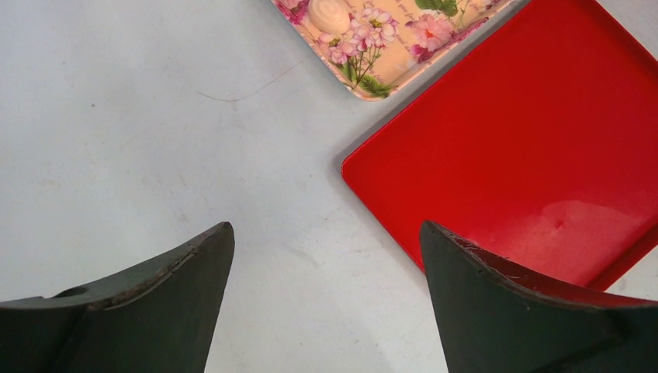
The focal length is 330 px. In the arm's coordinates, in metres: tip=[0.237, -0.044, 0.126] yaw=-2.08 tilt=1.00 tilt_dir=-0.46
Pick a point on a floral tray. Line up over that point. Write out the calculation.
Floral tray: at (385, 38)
Where the gripper would land: (338, 226)
Gap right in the image ≈ 0.041 m
Gap up in the image ≈ 0.157 m
Image right, in the arm's axes = (cos(yaw), sin(yaw)) = (cos(-2.08), sin(-2.08)) = (-0.487, -0.873)
Image up, in the arm's axes = (-sin(yaw), cos(yaw)) = (0.873, -0.487)
Move = gap right × image right + gap up × image up = 0.041 × (-0.487, -0.873) + 0.157 × (0.873, -0.487) = (0.117, -0.112) m
New position = tip + move = (0.237, -0.044) + (0.117, -0.112) = (0.354, -0.156) m
Length of the move = √(0.117² + (-0.112)²) = 0.162 m
Lined up to begin with (within 0.02 m)? 0.162 ≥ 0.02, so no
